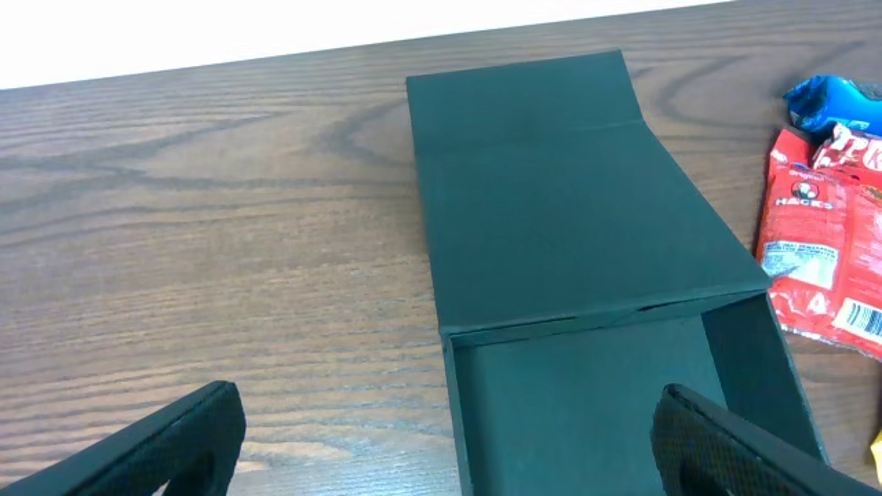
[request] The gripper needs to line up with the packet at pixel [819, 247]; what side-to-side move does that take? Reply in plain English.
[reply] Measured left/right from the fingertips, the packet at pixel [819, 247] sits 27.2 cm right.
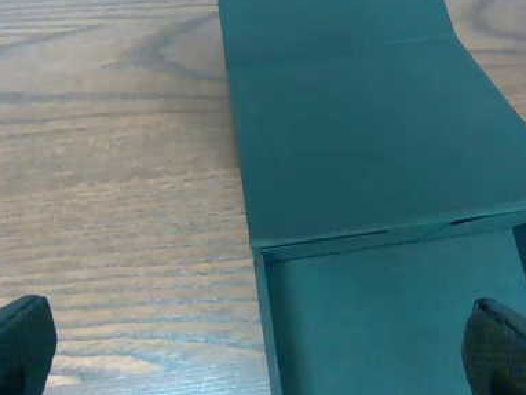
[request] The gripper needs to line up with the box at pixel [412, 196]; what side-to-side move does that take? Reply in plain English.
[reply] Measured left/right from the fingertips, the box at pixel [412, 196] sits 9.6 cm right.
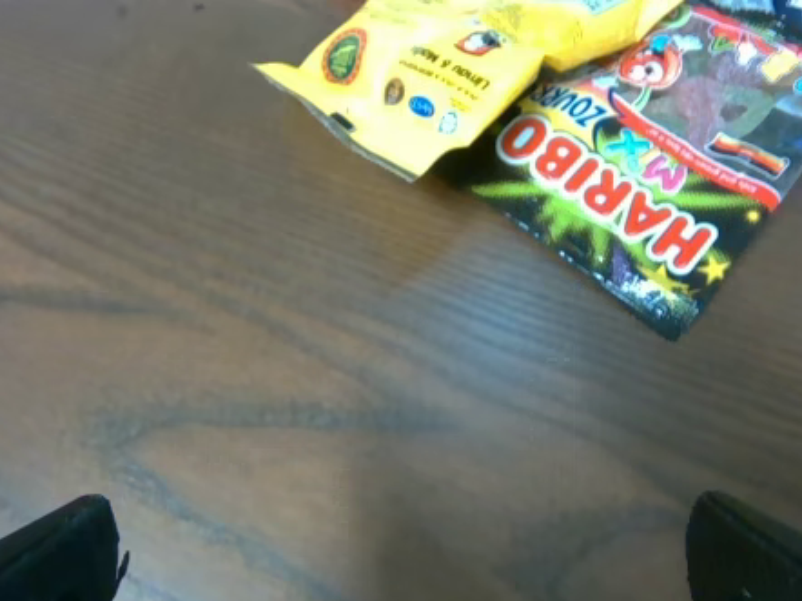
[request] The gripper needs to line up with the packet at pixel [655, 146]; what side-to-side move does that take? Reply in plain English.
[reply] Measured left/right from the fingertips, the packet at pixel [655, 146] sits 10.4 cm right.
